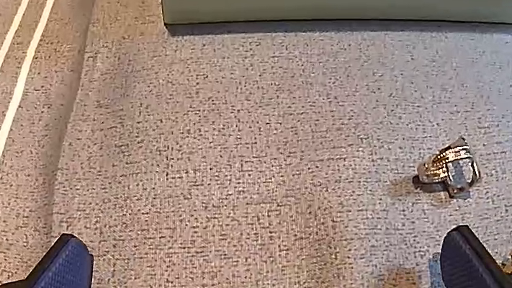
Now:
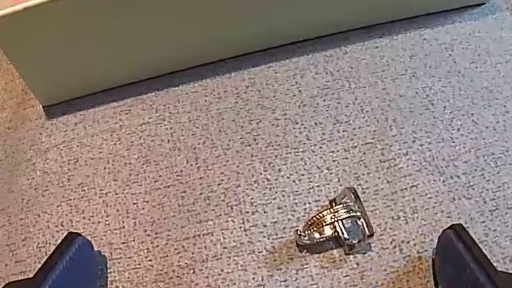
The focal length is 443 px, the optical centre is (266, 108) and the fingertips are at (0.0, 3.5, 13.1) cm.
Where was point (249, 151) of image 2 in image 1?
[375, 97]
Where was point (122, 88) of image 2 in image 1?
[249, 24]
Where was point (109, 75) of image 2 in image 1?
[241, 7]
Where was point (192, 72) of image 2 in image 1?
[316, 23]
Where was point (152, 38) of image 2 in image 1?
out of view
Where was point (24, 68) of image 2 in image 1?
out of view
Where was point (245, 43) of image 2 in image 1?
[365, 10]
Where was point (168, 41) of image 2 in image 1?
out of view
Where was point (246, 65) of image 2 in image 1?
[365, 28]
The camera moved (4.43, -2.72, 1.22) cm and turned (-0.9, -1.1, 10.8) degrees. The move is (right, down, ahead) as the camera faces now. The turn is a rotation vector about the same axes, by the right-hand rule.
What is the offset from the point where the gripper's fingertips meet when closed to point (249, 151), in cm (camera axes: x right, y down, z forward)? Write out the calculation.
Same point in image 1: (375, 97)
Lens distortion: small
Corrected for the turn = (375, 97) rotated by (0.9, 1.1, -10.8) degrees = (379, 69)
Shift in x = 379 - 249 = 130 px
Pixels from centre = 379 - 266 = 113 px
Depth = (focal length * move right - pixels from centre * move ahead) / shift = (443 * 4.43 - 113 * 1.22) / 130 = (1962.49 - 137.86) / 130 = 1824.63 / 130 = 14.0 cm
Right of the camera = (x - centre x) * depth / focal length = (249 - 266) * 14.0 / 443 = -0.5 cm
Down from the camera = (y - centre y) * depth / focal length = (151 - 108) * 14.0 / 443 = 1.4 cm
Offset = (right, down, depth) - fingertips = (-0.5, 1.4, 14.0) - (0.0, 3.5, 13.1) = (-0.5, -2.1, 0.9) cm
Would closing now pinch that exact spot? maybe
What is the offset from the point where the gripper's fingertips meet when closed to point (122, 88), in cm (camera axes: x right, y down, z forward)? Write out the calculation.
Same point in image 1: (249, 24)
Lens distortion: small
Corrected for the turn = (249, 24) rotated by (0.9, 1.1, -10.8) degrees = (241, 21)
Shift in x = 241 - 122 = 119 px
Pixels from centre = 241 - 266 = -25 px
Depth = (focal length * move right - pixels from centre * move ahead) / shift = (443 * 4.43 - (-25) * 1.22) / 119 = (1962.49 - (-30.5)) / 119 = 1992.99 / 119 = 16.7 cm
Right of the camera: about -5.6 cm
Down from the camera: about -0.8 cm
Offset = (right, down, depth) - fingertips = (-5.6, -0.8, 16.7) - (0.0, 3.5, 13.1) = (-5.6, -4.3, 3.6) cm
Would closing now pinch that exact spot? no
